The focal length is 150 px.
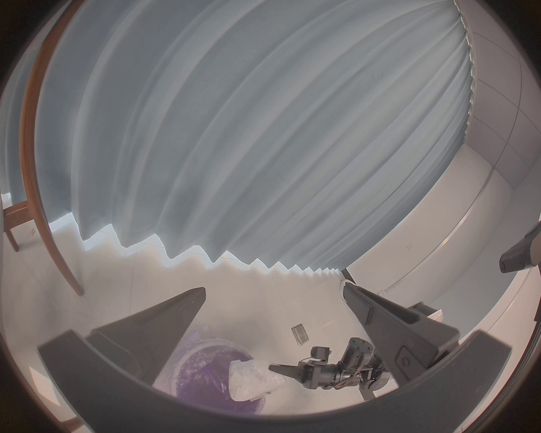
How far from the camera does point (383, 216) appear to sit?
1122mm

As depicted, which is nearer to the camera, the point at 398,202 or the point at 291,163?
the point at 291,163

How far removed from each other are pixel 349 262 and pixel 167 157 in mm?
2180

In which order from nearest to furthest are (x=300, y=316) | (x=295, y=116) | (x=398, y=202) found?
(x=295, y=116)
(x=300, y=316)
(x=398, y=202)

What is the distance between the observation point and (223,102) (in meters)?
0.33

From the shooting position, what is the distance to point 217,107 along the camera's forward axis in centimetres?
33.3

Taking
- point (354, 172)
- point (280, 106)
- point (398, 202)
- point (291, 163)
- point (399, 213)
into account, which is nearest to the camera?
point (280, 106)

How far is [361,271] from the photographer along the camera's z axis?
183.3cm

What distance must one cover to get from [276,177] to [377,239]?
71.33 inches

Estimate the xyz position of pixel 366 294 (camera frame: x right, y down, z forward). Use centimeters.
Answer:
(5.5, 4.5, 6.9)

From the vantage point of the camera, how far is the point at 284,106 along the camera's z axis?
0.31 m

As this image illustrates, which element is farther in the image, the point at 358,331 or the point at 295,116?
the point at 358,331

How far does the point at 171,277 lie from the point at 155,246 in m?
0.16

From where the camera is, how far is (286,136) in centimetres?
45.8

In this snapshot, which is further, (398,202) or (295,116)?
(398,202)

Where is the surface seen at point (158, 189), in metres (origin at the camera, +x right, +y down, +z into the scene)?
(-0.352, -0.083, 0.394)

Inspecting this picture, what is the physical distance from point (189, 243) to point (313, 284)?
1.11m

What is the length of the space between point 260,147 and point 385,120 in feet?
1.81

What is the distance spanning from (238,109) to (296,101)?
6.94 inches

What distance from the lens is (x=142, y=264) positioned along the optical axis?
46.1 cm

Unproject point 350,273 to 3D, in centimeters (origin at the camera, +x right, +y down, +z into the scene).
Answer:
(117.6, 83.2, 193.3)

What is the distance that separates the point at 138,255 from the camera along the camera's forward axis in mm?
470

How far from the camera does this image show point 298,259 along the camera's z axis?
1.08 metres
